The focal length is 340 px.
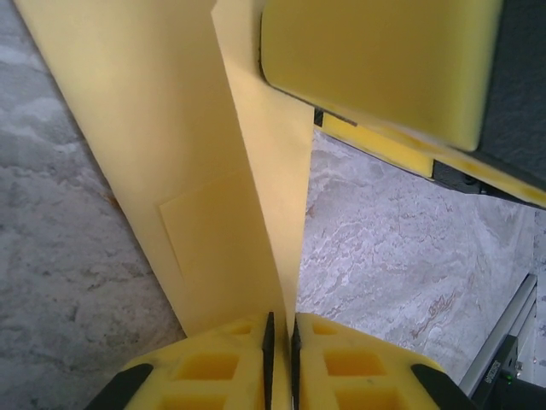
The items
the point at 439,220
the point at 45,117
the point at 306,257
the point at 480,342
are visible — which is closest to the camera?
the point at 45,117

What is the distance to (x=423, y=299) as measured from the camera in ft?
0.677

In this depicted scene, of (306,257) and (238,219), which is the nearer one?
(238,219)

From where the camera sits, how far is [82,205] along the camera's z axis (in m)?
0.070

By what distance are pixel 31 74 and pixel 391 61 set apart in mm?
65

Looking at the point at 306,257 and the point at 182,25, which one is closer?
the point at 182,25

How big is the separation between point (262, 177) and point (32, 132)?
4.5cm

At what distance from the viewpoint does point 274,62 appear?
0.201 ft

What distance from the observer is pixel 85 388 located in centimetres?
7.2

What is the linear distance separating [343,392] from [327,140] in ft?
0.303

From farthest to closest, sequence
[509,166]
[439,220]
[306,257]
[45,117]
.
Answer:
1. [439,220]
2. [306,257]
3. [45,117]
4. [509,166]

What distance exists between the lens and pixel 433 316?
22.0 cm

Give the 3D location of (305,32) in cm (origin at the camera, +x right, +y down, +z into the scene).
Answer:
(0.5, -2.9, 5.5)

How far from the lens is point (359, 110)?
5.1 cm

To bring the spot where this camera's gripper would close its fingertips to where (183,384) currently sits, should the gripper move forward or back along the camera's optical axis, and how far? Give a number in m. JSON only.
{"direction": "back", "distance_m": 0.036}

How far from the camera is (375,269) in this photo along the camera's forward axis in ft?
0.527

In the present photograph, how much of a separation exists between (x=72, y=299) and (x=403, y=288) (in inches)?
6.46

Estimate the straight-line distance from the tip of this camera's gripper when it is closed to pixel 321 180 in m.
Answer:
0.058

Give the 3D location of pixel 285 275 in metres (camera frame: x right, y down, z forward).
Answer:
(0.002, 0.017, 0.083)

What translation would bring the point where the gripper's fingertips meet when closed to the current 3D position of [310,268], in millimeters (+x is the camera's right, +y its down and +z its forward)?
(11, -11, 32)

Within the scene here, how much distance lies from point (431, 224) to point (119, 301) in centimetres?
18.8

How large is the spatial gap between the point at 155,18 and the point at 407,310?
0.185 metres

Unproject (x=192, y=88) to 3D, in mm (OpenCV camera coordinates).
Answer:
(-17, -23, 67)

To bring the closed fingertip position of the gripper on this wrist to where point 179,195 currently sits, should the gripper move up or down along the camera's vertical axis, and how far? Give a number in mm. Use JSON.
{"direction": "up", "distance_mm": 37}

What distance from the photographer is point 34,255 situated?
0.210 feet

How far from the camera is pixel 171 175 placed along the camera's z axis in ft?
0.238

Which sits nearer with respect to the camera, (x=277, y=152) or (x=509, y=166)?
(x=509, y=166)
